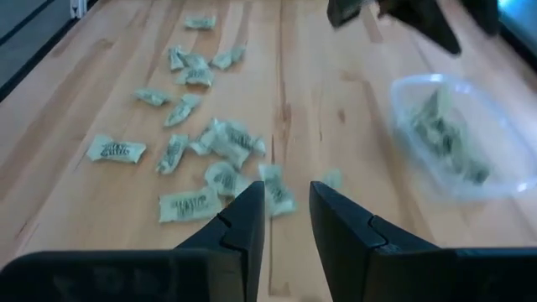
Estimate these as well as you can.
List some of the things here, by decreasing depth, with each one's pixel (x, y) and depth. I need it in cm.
green wrapped candy: [191, 23], 47.8 cm
green wrapped candy: [175, 53], 40.9 cm
green wrapped candy: [224, 60], 40.2 cm
green wrapped candy: [192, 60], 39.8 cm
green wrapped candy: [189, 75], 37.5 cm
green wrapped candy: [155, 97], 34.5 cm
green wrapped candy: [179, 113], 33.0 cm
green wrapped candy: [232, 132], 30.1 cm
clear plastic container: [494, 140], 30.0 cm
green wrapped candy: [102, 147], 29.5 cm
green wrapped candy: [202, 144], 29.4 cm
green wrapped candy: [222, 144], 29.1 cm
green wrapped candy: [169, 160], 28.2 cm
green wrapped candy: [221, 176], 27.3 cm
green wrapped candy: [281, 200], 25.3 cm
green wrapped candy: [204, 203], 25.3 cm

